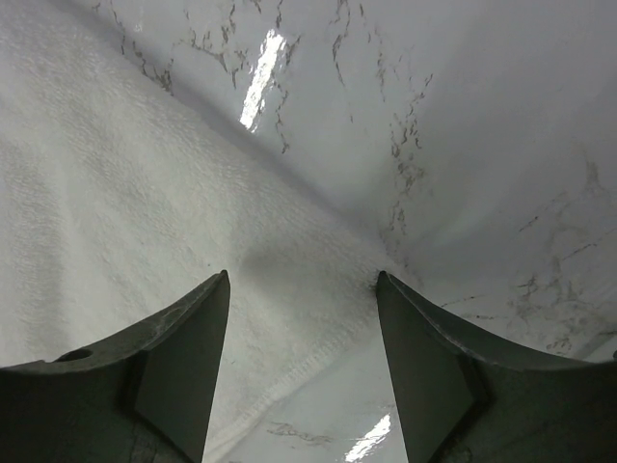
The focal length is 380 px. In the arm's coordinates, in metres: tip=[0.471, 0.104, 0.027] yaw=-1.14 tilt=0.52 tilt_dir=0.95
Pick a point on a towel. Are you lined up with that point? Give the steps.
Towel: at (129, 202)
Where the gripper would land: (311, 267)
Gap right in the image ≈ -0.085 m
Gap up in the image ≈ 0.023 m
Image right, in the arm's axes = (cos(yaw), sin(yaw)) = (cos(-1.14), sin(-1.14)) = (0.418, -0.909)
Image up, in the arm's axes = (-sin(yaw), cos(yaw)) = (0.909, 0.418)
Move = gap right × image right + gap up × image up = -0.085 × (0.418, -0.909) + 0.023 × (0.909, 0.418) = (-0.015, 0.087) m
Target = tip + move = (0.471, 0.104) + (-0.015, 0.087) = (0.456, 0.191) m
Length of the move = √((-0.015)² + 0.087²) = 0.088 m
Lined up (within 0.02 m)? 0.088 ≥ 0.02, so no
